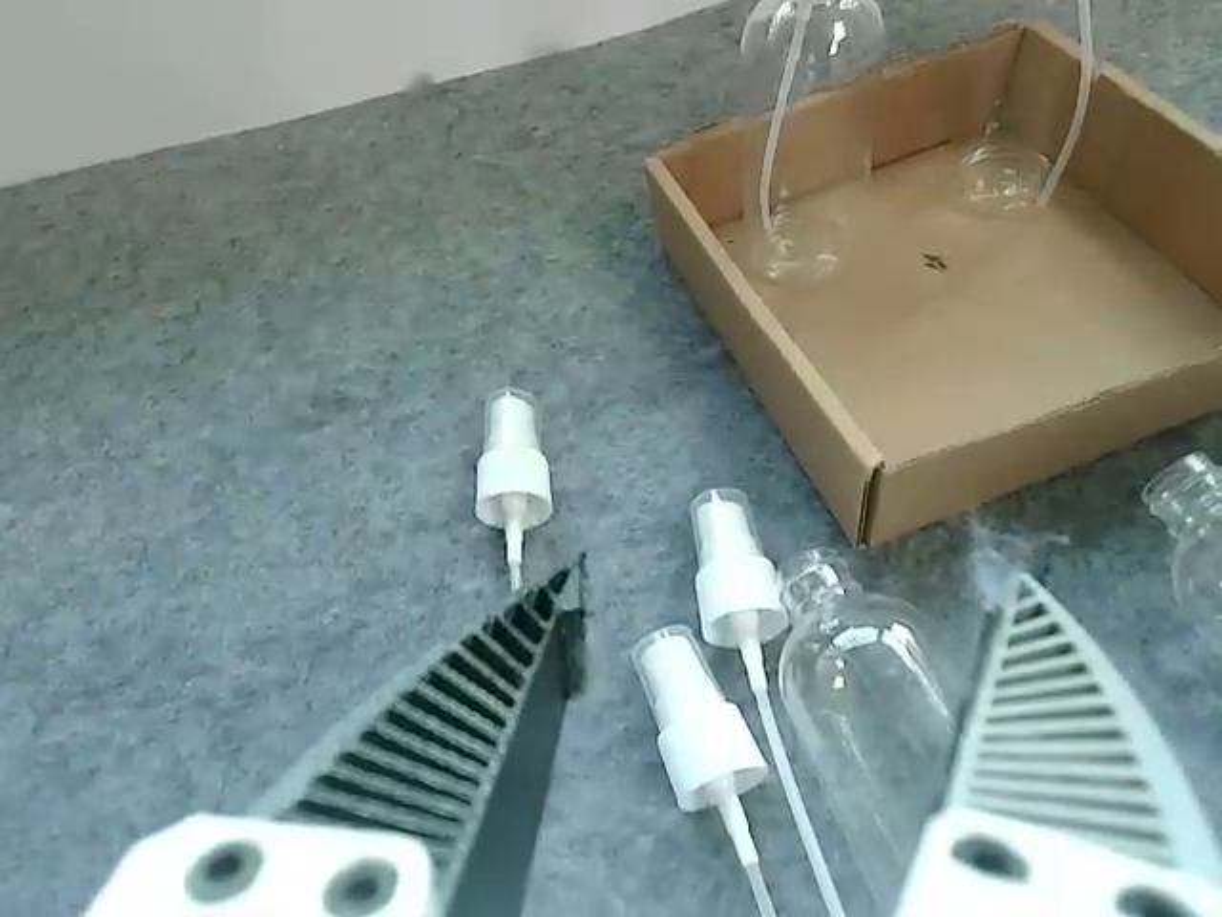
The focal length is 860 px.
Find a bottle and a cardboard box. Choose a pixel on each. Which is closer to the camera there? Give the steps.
Bottle: at (863, 696), depth ~ 22.2 cm
Cardboard box: at (1058, 335), depth ~ 27.8 cm
Depths: 22.2 < 27.8
Closer to the camera: bottle
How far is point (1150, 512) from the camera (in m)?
0.239
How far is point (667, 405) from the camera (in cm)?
28.8
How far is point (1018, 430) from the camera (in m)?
0.219
